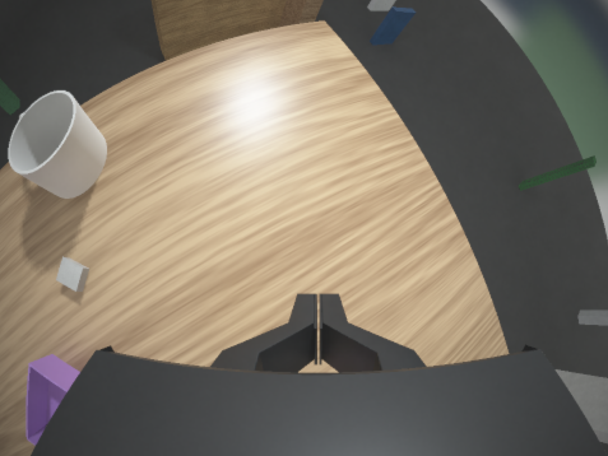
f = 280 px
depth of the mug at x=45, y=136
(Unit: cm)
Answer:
21.2
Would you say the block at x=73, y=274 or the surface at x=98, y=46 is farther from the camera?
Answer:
surface at x=98, y=46
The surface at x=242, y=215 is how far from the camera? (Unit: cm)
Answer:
28.5
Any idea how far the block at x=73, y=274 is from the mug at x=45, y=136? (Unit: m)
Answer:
0.167
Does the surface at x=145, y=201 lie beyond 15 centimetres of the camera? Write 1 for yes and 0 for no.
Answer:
1
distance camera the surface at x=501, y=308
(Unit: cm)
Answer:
139.4
